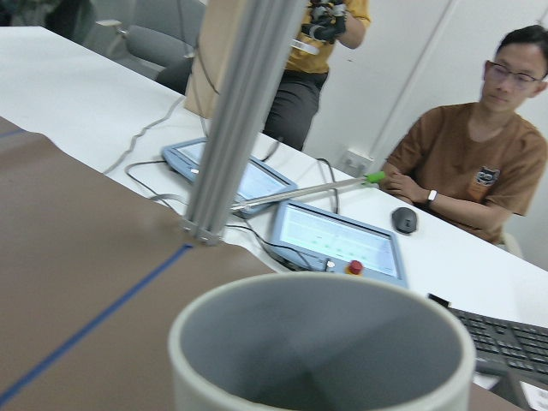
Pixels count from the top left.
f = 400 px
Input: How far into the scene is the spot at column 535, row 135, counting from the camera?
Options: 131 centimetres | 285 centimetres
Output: 131 centimetres
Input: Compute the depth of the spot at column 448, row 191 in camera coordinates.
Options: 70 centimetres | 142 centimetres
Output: 142 centimetres
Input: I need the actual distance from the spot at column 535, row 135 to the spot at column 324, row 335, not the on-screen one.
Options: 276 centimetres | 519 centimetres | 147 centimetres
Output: 147 centimetres
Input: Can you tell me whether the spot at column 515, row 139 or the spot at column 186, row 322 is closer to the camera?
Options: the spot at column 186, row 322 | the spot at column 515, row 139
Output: the spot at column 186, row 322
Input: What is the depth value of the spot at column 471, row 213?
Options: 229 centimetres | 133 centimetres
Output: 133 centimetres
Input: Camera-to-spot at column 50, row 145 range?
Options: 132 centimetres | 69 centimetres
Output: 69 centimetres
